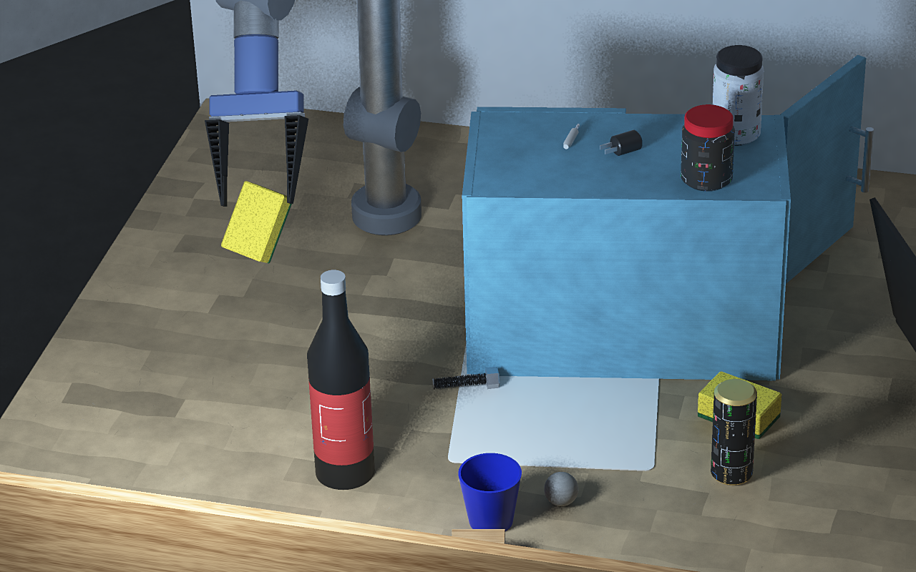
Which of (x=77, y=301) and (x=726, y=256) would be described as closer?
(x=726, y=256)

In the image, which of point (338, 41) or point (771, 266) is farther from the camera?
point (338, 41)

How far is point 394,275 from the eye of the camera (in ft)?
11.76

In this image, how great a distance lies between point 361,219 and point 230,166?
0.28m

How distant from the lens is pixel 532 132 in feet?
10.98

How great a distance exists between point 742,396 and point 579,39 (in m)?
0.85

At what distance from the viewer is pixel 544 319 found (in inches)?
130.77

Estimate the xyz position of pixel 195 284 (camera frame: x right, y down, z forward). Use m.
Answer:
(-0.372, -0.003, 3.578)

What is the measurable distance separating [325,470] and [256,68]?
0.55 meters

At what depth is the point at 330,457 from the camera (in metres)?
3.17

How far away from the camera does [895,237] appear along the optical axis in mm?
3266

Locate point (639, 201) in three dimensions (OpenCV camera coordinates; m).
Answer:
(0.230, -0.107, 3.208)

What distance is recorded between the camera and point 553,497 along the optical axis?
10.282ft

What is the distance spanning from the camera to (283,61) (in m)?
3.93

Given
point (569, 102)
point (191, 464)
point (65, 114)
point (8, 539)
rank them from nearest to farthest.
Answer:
point (8, 539) → point (191, 464) → point (569, 102) → point (65, 114)

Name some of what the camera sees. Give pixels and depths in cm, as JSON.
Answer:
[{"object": "bolt", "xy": [470, 380], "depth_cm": 334.6}, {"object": "cup", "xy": [490, 490], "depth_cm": 314.3}]

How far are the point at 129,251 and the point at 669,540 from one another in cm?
98.8

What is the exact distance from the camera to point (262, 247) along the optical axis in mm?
3313
